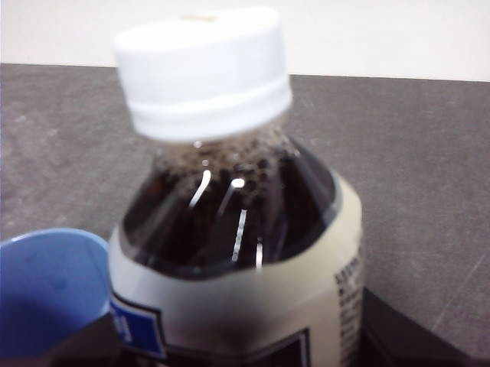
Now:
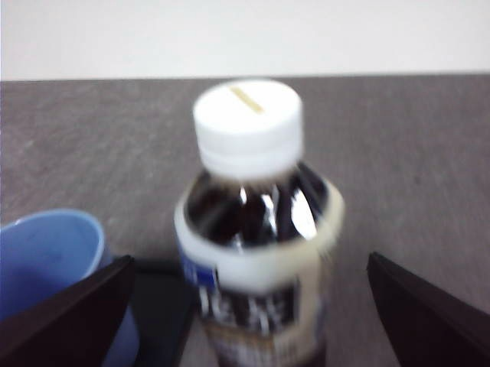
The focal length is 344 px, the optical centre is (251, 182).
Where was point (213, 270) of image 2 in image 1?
moved
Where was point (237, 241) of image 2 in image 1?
moved
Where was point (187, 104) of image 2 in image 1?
hidden
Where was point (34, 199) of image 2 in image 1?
[51, 195]
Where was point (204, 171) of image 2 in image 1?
moved
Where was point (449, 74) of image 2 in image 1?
out of view
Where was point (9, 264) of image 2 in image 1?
[3, 292]
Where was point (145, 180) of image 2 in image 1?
hidden
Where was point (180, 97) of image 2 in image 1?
hidden
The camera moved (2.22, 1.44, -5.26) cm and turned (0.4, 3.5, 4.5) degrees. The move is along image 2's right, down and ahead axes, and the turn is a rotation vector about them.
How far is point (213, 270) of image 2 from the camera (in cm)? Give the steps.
Same point in image 1: it moved, so can't triangulate
Depth by eye ≈ 10.6 cm
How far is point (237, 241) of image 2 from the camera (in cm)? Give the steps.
Same point in image 1: it moved, so can't triangulate
Depth by eye ≈ 10.3 cm
